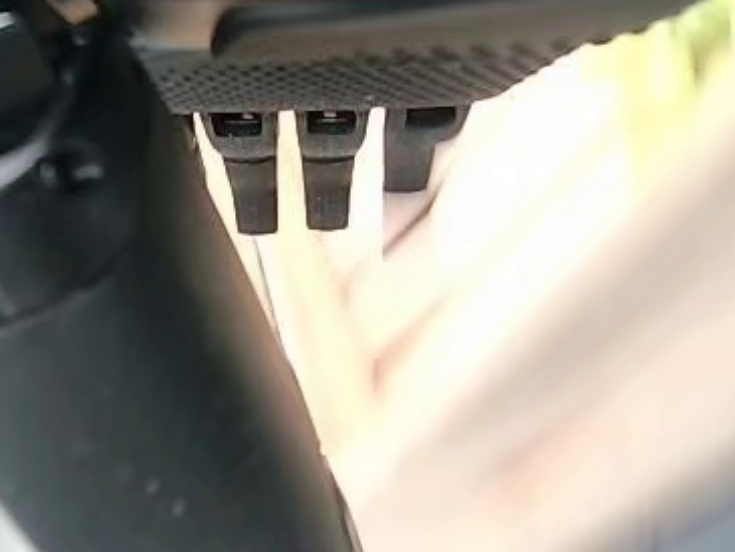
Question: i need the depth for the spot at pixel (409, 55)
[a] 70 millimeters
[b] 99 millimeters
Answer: a

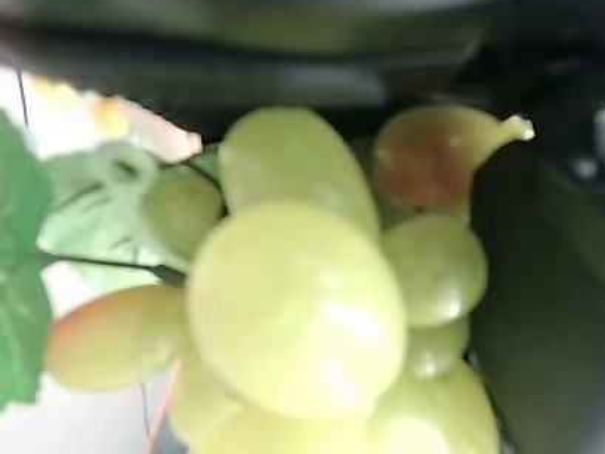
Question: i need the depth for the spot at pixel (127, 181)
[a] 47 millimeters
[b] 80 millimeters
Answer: b

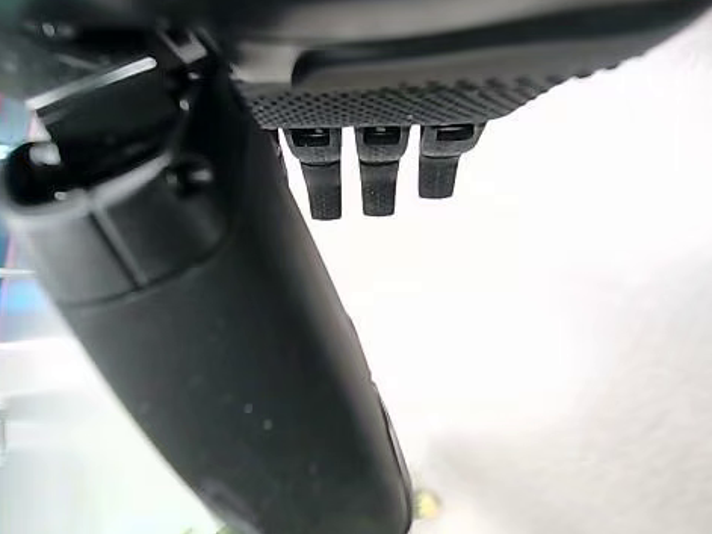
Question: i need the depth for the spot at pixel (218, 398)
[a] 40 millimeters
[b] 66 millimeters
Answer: b

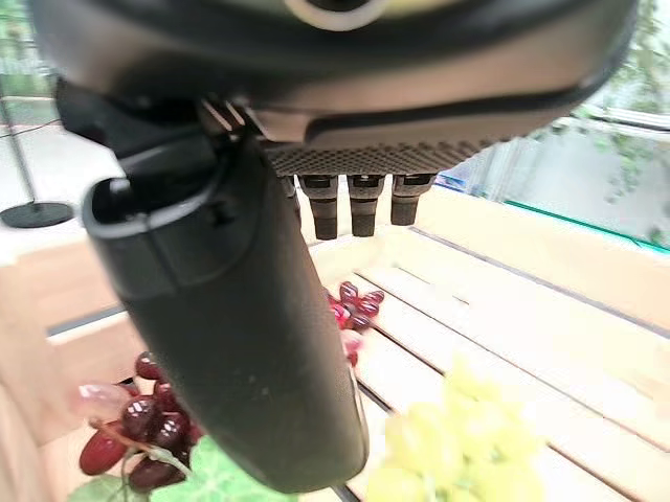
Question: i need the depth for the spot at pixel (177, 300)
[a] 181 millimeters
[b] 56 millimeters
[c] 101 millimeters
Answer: b

